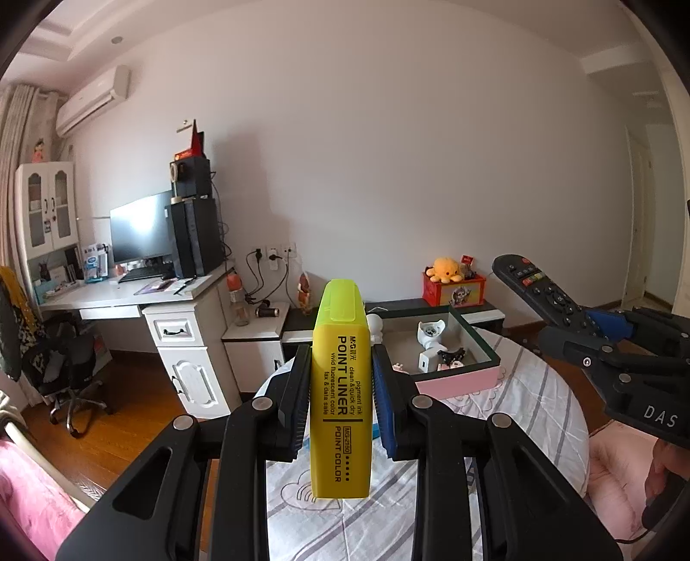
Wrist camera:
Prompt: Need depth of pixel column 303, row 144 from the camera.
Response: Roughly 1.29 metres from the viewpoint.

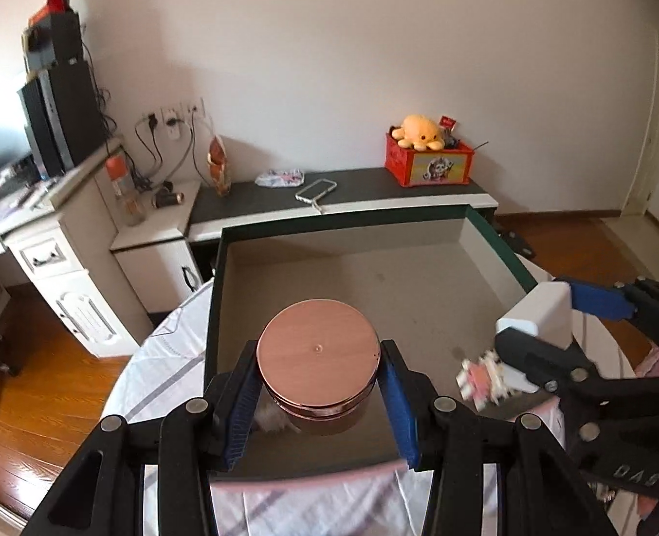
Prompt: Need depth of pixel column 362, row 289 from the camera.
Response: Roughly 0.30 metres from the viewpoint.

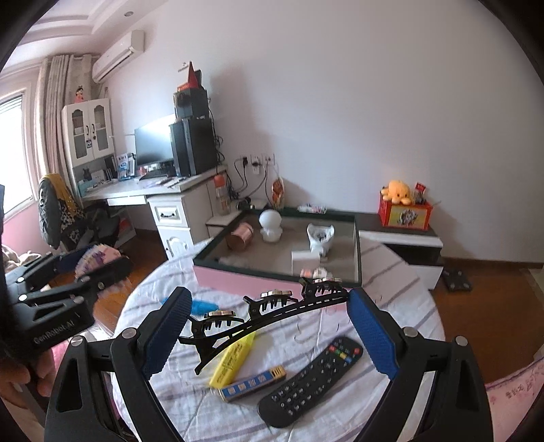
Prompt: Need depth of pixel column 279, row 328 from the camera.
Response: Roughly 0.28 metres from the viewpoint.

